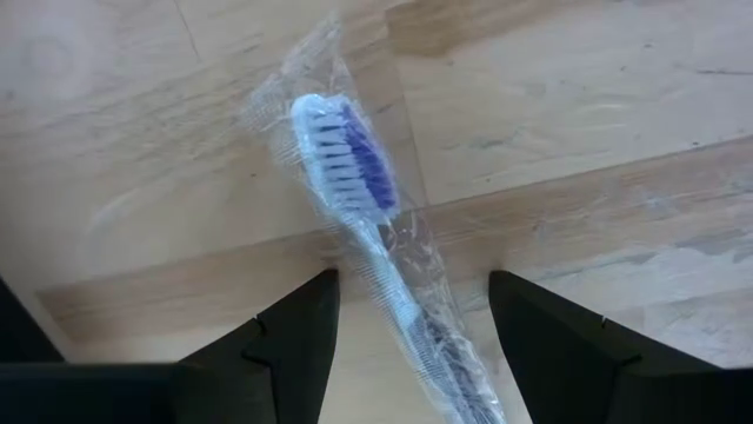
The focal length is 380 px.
[INFO] the toothbrush lateral offset (centimetres; positive means left): +2
